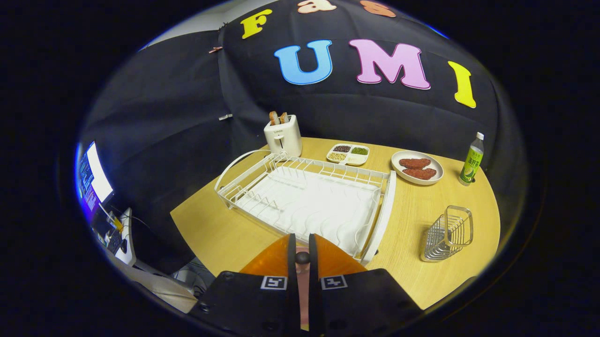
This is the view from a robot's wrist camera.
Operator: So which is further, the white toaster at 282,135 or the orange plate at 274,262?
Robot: The white toaster
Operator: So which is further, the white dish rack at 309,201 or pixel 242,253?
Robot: The white dish rack at 309,201
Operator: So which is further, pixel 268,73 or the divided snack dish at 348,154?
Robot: Pixel 268,73
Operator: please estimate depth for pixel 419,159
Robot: About 0.441 metres
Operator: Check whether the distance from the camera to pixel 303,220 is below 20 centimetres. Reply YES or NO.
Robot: NO
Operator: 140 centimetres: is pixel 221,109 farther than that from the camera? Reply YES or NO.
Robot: NO
